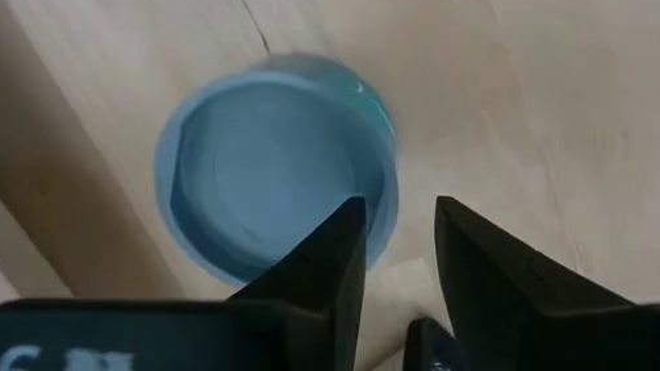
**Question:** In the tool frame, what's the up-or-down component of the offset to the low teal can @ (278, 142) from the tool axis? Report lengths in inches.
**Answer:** up 0.5 inches

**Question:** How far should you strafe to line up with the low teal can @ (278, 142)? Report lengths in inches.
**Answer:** left 1.3 inches

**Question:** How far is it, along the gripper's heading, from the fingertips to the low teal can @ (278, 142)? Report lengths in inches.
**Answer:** about 0.7 inches

